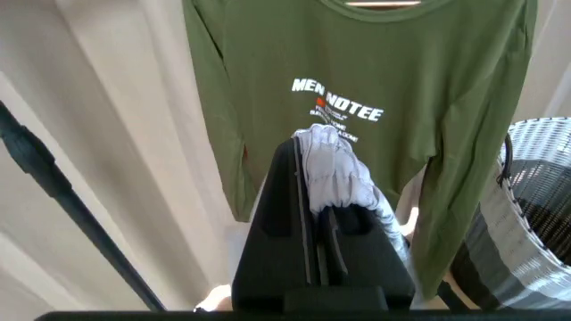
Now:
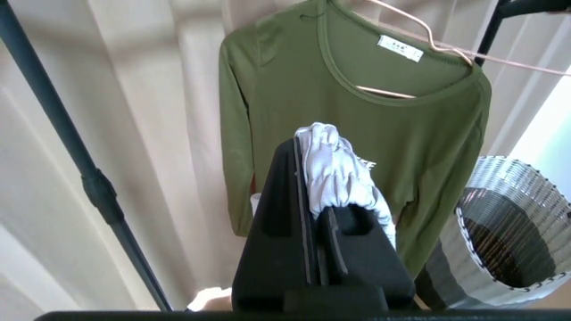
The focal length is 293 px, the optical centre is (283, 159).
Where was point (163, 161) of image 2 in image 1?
[147, 139]
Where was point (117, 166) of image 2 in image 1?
[89, 141]
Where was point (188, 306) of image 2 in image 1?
[200, 304]
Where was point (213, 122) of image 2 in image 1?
[189, 83]
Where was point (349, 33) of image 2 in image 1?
out of view
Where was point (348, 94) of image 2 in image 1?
[335, 16]
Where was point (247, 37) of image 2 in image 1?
out of view
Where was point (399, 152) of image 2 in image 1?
[410, 89]
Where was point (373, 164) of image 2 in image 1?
[379, 112]
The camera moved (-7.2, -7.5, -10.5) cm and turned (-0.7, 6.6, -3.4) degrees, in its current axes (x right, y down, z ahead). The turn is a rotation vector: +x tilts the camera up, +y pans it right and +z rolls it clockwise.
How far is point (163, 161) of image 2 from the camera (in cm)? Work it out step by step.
In image 1: (147, 139)
Lens distortion: small
Corrected for the turn = (147, 139) rotated by (0.7, -6.6, 3.4) degrees = (105, 124)
Parallax in x = 105 - 163 = -58 px
Pixels from centre = 105 - 283 = -178 px
Depth = (focal length × move right - pixels from centre × move ahead) / parallax = (293 × (-7.2) - (-178) × (-10.5)) / (-58) = (-2109.6 - 1869) / (-58) = -3978.6 / (-58) = 68.6 cm
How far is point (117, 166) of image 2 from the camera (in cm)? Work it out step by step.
In image 1: (89, 141)
Lens distortion: small
Corrected for the turn = (89, 141) rotated by (0.7, -6.6, 3.4) degrees = (38, 122)
Parallax in x = 38 - 117 = -79 px
Pixels from centre = 38 - 283 = -245 px
Depth = (focal length × move right - pixels from centre × move ahead) / parallax = (293 × (-7.2) - (-245) × (-10.5)) / (-79) = (-2109.6 - 2572.5) / (-79) = -4682.1 / (-79) = 59.3 cm
